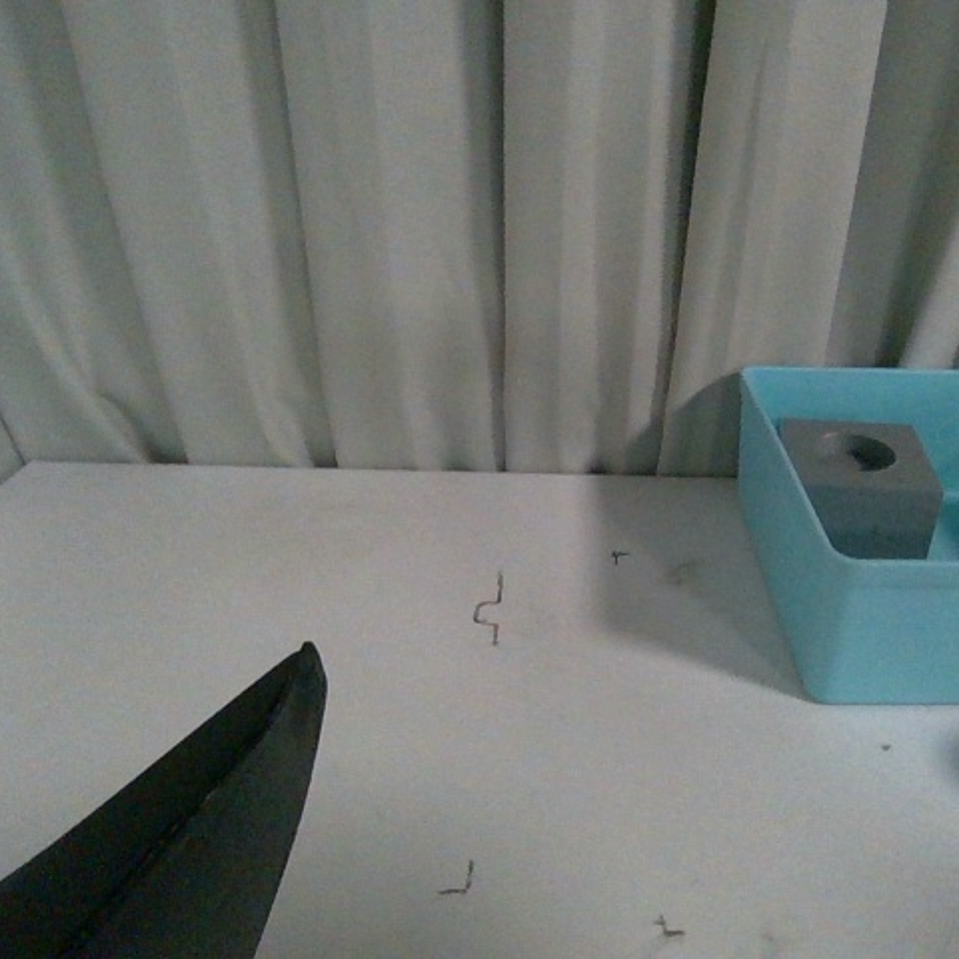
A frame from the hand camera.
[request] Tell me how much farther the gripper must advance to line up with the box at 884,630.
[A] 37.7cm
[B] 23.1cm
[C] 61.6cm
[D] 14.1cm
[reply] B
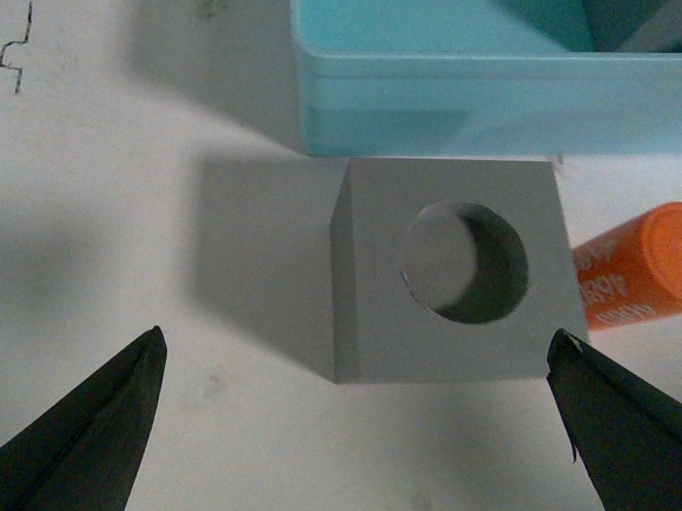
[request] Tell me how much farther the gripper must advance to line up with the square hollow at 455,281.
[A] 13.1cm
[B] 4.4cm
[C] 22.5cm
[D] 7.6cm
[reply] D
